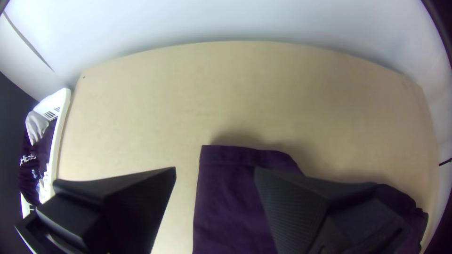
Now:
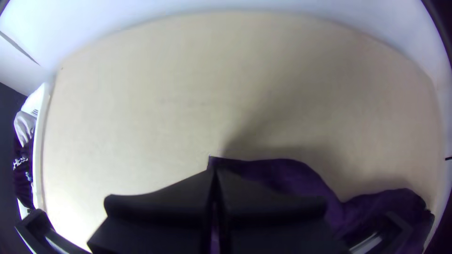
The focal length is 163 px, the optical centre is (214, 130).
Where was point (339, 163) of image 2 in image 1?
[311, 159]
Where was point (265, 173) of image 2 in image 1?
[251, 162]
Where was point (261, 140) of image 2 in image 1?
[248, 141]
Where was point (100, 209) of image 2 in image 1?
hidden
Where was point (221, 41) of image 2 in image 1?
[222, 69]
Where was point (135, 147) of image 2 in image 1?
[157, 144]
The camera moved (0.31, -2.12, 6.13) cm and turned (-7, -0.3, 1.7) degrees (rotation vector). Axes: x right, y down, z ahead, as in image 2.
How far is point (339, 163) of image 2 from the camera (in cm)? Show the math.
Same point in image 1: (311, 159)
Lens distortion: too large to triangulate
Estimated depth ≈ 12.4 cm
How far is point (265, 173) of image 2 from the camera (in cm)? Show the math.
Same point in image 1: (251, 162)
Lens distortion: small
Corrected for the turn = (251, 162) rotated by (7, 0.3, -1.7) degrees = (252, 141)
Disparity in y = 141 − 173 = -32 px
Pixels from centre = 141 − 130 = 11 px
Depth = (focal length × move down − pixels from centre × move ahead) / disparity = (163 × (-2.12) − 11 × 6.13) / (-32) = (-345.56 − 67.43) / (-32) = -412.99 / (-32) = 12.9 cm
